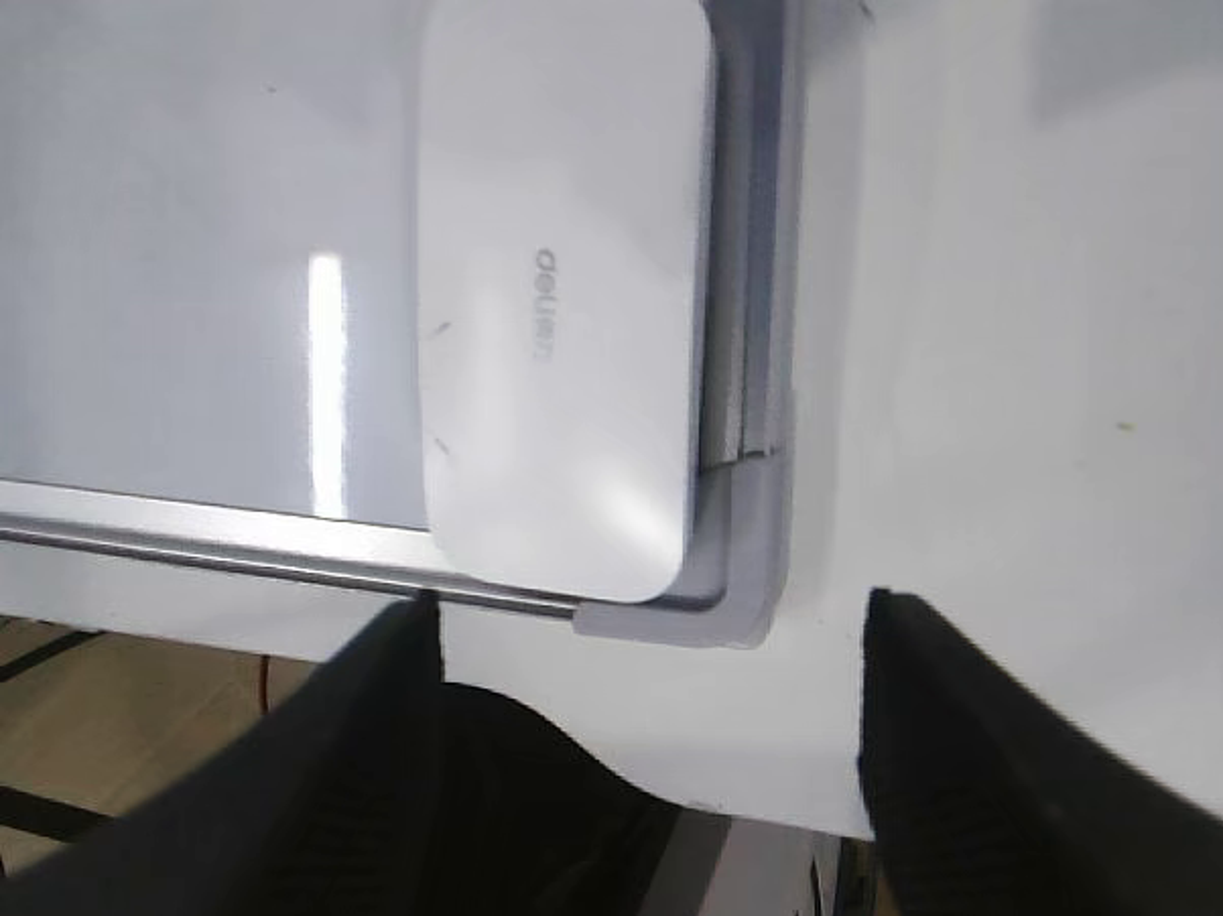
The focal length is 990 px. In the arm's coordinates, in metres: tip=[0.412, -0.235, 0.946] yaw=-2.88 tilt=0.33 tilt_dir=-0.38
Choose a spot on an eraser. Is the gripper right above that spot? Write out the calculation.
Eraser: pixel (559, 305)
Where the gripper would land: (767, 453)
Error right in the image ~ -0.041 m
Error up in the image ~ 0.035 m
Image right, in the arm's axes = (cos(yaw), sin(yaw)) = (cos(-2.88), sin(-2.88)) = (-0.966, -0.259)
Image up, in the arm's axes = (-sin(yaw), cos(yaw)) = (0.259, -0.966)
Move = error right * image right + error up * image up = -0.041 * (-0.966, -0.259) + 0.035 * (0.259, -0.966) = (0.049, -0.023) m
Target = tip + move = (0.412, -0.235) + (0.049, -0.023) = (0.461, -0.258) m
Distance to move = sqrt(0.049**2 + (-0.023)**2) = 0.054 m
Lined up (within 0.02 m)? 0.054 >= 0.02, so no
